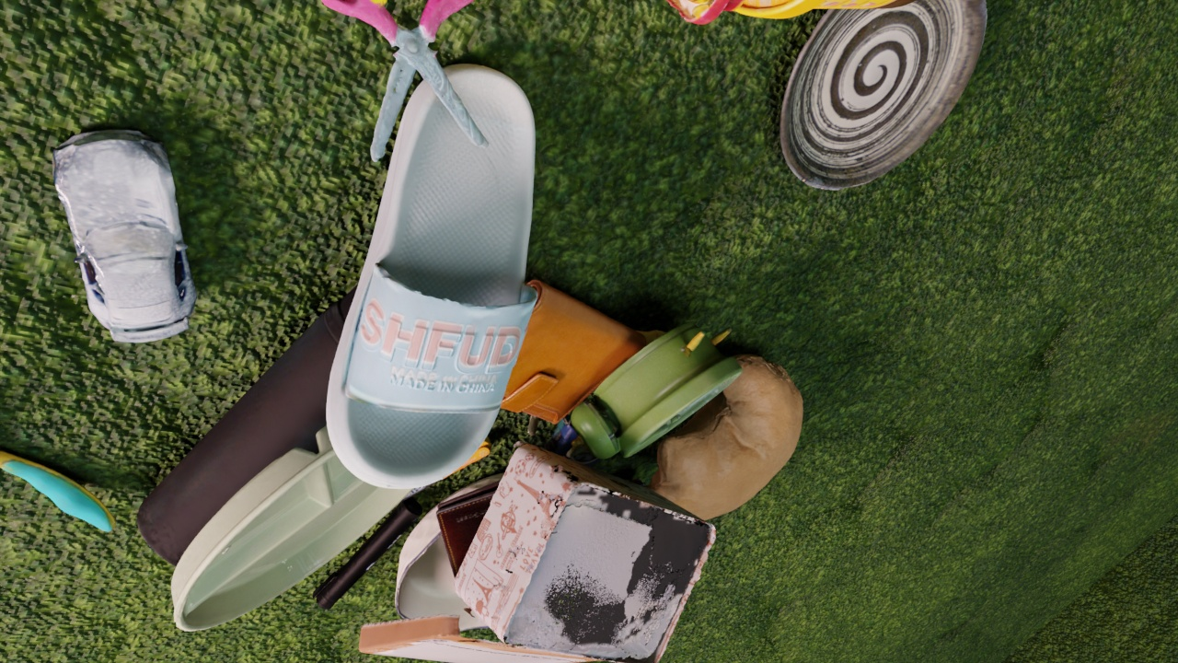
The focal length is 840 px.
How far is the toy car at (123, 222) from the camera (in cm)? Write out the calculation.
Edges: (98, 131), (156, 340)
Physical size ≈ 11.6 cm
Apparent size = √((156 - 98)² + (340 - 131)²) = 217 px
Depth = focal length · physical size / apparent size = 840 · 11.6 / 217 = 44.9 cm
